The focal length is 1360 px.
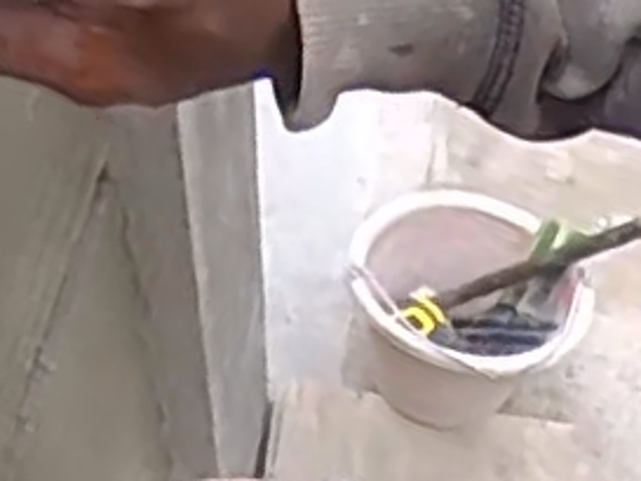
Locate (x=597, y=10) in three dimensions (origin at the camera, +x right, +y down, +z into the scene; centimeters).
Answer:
(7.5, -6.2, 37.0)

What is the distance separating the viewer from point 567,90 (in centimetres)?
38.3

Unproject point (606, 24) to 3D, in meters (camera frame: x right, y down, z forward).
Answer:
(0.078, -0.058, 0.372)

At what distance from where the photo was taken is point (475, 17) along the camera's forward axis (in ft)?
1.194

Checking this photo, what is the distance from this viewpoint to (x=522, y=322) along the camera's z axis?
134.1 cm

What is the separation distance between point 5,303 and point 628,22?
429 mm

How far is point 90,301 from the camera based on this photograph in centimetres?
85.4

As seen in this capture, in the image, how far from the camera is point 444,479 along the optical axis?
1.369m

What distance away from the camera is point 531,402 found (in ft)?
4.702

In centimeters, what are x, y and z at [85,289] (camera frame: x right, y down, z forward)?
(-14.5, 3.1, 84.1)

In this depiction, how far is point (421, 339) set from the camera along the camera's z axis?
1.272 metres

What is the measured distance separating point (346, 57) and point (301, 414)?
104.3 centimetres

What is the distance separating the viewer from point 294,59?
0.358 m

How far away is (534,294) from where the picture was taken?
1.359m
